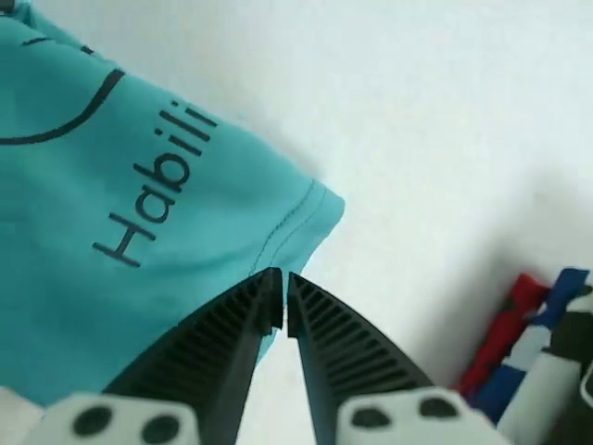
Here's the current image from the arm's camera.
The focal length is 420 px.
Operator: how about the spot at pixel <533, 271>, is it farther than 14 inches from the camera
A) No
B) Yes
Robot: A) No
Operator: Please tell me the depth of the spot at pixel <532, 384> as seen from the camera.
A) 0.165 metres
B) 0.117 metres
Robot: A) 0.165 metres
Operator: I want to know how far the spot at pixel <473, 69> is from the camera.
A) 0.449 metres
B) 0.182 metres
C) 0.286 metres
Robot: B) 0.182 metres
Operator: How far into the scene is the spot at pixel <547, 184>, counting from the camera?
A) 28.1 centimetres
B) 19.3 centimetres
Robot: B) 19.3 centimetres
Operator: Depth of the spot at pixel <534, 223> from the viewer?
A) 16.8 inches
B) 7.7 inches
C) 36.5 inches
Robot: B) 7.7 inches
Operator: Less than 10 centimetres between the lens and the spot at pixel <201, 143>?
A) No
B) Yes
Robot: A) No
